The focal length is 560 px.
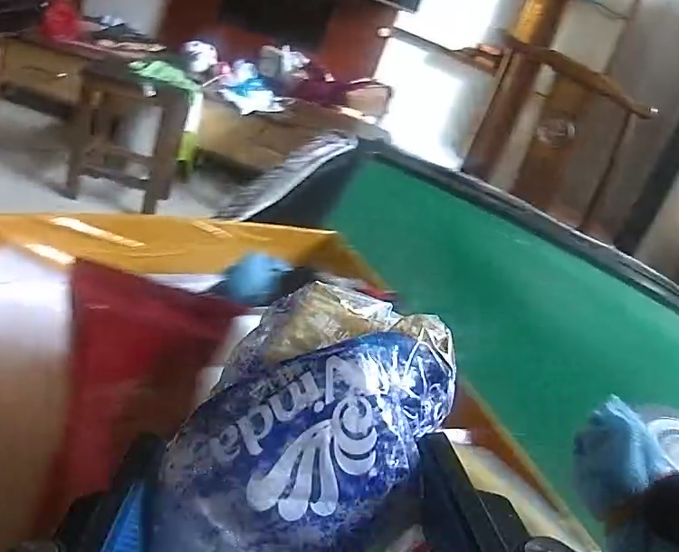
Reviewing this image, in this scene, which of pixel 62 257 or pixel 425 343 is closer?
pixel 425 343

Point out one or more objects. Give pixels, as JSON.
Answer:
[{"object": "yellow box", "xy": [8, 374]}]

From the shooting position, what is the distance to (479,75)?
2274 millimetres

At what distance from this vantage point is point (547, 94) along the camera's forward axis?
4.264 ft

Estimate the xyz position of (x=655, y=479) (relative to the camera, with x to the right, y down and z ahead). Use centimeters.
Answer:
(8.4, 5.1, 12.2)

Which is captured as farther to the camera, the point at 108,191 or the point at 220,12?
the point at 220,12

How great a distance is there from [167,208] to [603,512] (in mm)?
1896

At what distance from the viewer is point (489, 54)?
7.191 ft

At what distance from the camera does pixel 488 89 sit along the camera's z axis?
7.520 feet

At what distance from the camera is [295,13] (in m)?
2.279

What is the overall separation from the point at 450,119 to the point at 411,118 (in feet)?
0.570

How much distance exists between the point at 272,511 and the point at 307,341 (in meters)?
0.037

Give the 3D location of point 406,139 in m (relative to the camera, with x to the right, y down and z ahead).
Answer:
(0.301, -0.607, 2.430)

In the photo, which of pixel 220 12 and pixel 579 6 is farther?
pixel 220 12

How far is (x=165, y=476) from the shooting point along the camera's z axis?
0.316 feet

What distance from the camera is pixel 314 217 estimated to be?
0.479 meters

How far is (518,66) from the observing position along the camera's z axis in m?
2.098
